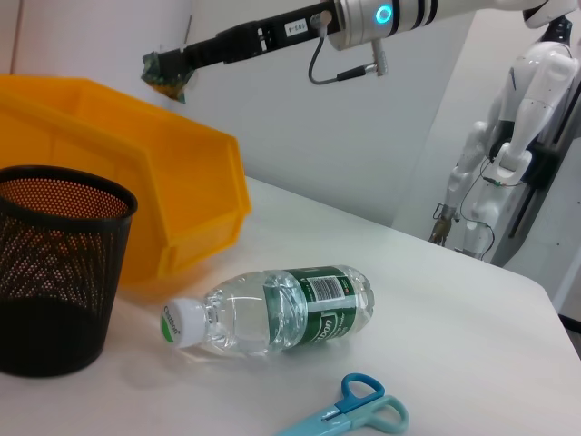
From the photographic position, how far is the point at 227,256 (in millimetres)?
558

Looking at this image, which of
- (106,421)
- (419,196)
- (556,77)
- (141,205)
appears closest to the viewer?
(106,421)

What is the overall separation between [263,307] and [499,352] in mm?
274

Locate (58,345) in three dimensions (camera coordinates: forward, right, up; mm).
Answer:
(325, -132, -73)

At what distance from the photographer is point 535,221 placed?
1.910 meters

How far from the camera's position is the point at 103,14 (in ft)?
1.989

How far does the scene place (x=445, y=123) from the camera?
99.71 inches

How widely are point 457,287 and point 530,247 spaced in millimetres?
1420

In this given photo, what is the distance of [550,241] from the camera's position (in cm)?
190.8

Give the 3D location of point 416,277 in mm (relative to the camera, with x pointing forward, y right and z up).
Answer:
(657, 156, -68)

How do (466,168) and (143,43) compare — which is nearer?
(143,43)

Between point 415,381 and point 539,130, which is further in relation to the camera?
point 539,130

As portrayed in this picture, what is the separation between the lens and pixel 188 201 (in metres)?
0.530

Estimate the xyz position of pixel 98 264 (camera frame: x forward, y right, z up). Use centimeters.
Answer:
(31.7, -10.6, -2.5)

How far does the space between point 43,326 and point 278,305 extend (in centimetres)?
15.2

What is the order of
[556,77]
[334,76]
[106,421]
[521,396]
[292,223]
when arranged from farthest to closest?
[556,77]
[334,76]
[292,223]
[521,396]
[106,421]

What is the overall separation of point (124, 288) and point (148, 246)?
56mm

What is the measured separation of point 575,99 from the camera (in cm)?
185.1

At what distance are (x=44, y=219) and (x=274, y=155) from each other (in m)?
0.596

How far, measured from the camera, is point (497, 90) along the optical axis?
94.09 inches

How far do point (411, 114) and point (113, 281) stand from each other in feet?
1.886

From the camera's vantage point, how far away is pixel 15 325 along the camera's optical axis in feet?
1.024

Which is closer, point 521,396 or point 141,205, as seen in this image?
point 141,205
